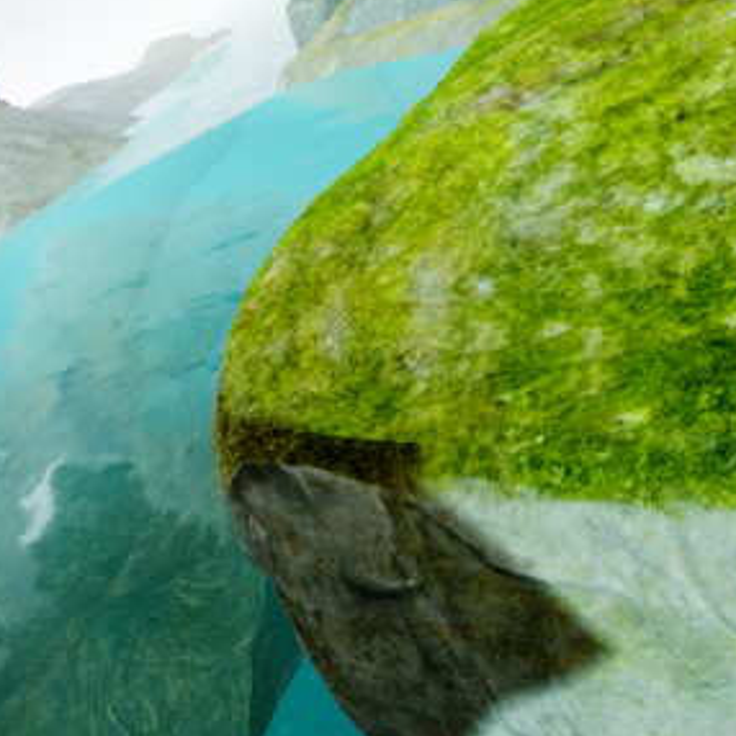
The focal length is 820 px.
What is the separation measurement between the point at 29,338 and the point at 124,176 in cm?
1384

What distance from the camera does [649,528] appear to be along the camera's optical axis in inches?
57.9

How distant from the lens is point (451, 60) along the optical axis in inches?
893

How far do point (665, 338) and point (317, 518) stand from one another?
0.75 meters

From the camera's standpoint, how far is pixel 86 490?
23599mm

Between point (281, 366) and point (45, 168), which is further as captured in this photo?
point (45, 168)

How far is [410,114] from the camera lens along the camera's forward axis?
2.73 metres

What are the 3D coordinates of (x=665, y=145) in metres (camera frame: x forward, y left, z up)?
(1.94, -0.58, 0.42)

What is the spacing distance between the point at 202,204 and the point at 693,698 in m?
28.0

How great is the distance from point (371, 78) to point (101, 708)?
20066mm

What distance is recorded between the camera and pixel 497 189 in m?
2.08

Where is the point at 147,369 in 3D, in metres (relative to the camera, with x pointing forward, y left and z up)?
(25.73, 7.00, -0.10)

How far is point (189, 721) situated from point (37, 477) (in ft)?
45.9

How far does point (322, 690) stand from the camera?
260 inches

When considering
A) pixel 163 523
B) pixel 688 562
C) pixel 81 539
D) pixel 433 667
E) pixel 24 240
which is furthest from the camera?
pixel 24 240

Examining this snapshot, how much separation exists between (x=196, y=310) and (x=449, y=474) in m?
24.8

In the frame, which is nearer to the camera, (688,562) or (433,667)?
(688,562)

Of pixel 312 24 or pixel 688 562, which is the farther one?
pixel 312 24

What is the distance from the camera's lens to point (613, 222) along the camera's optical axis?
1872 mm

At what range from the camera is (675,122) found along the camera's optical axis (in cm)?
197

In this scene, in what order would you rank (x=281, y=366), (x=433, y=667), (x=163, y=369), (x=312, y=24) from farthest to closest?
(x=312, y=24) → (x=163, y=369) → (x=281, y=366) → (x=433, y=667)

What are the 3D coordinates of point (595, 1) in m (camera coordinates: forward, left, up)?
(2.79, -0.62, 1.01)

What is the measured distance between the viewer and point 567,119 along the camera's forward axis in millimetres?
2123
